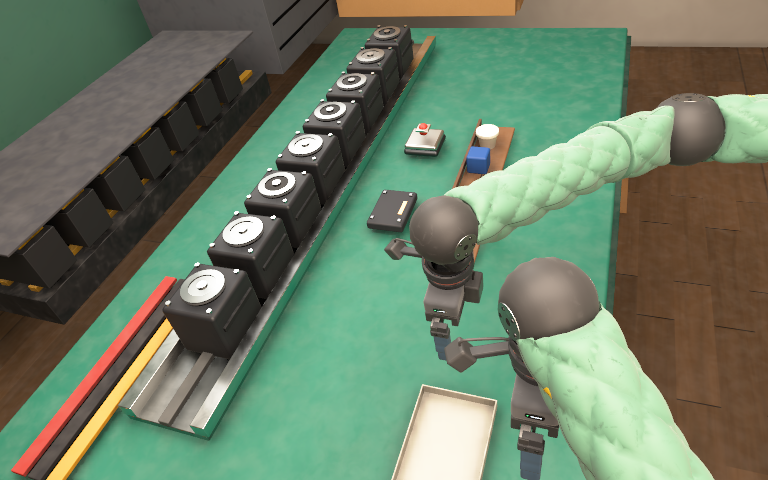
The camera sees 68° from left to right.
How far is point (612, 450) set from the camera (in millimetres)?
438

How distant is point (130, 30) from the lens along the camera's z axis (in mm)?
2457

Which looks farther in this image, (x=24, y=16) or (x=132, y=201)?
(x=24, y=16)

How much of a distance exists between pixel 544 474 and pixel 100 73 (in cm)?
228.3

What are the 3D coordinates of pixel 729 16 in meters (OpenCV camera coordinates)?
(1.900, -1.229, 3.124)

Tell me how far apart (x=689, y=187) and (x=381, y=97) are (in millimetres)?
1516

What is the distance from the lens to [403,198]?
1.388m

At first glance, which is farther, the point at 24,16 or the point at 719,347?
the point at 24,16

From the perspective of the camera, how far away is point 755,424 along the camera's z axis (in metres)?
1.649

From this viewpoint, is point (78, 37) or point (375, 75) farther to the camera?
point (78, 37)

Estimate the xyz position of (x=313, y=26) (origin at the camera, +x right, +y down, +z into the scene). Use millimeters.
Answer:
(-277, -838, 2231)

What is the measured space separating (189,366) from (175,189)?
0.621 meters

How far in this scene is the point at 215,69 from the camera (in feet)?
5.562

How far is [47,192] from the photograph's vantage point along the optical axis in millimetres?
1282

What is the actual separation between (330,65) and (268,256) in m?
1.104

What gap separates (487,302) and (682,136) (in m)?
0.469

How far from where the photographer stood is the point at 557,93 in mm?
1704

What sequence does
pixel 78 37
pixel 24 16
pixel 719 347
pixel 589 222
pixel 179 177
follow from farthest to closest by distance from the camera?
1. pixel 78 37
2. pixel 24 16
3. pixel 719 347
4. pixel 179 177
5. pixel 589 222

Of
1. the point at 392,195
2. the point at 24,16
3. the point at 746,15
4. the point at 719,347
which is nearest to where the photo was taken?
the point at 392,195

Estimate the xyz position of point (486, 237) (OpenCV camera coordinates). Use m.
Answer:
(0.129, -0.003, 0.715)

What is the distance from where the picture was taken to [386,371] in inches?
42.08

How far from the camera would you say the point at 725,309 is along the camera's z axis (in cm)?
195.0

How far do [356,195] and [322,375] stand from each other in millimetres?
546
